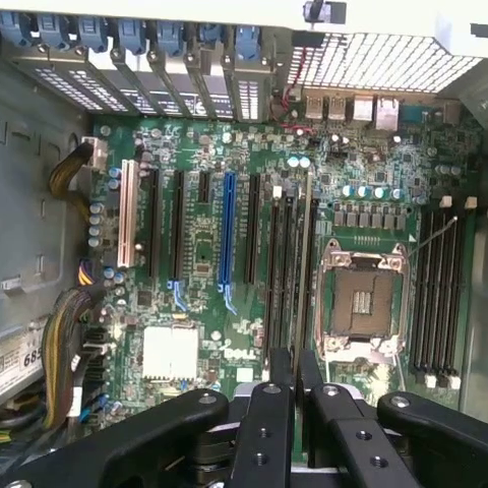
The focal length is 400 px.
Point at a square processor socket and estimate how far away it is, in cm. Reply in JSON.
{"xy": [363, 300], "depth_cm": 33.5}
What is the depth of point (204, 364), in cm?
33.6
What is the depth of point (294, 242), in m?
0.331
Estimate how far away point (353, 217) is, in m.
0.325
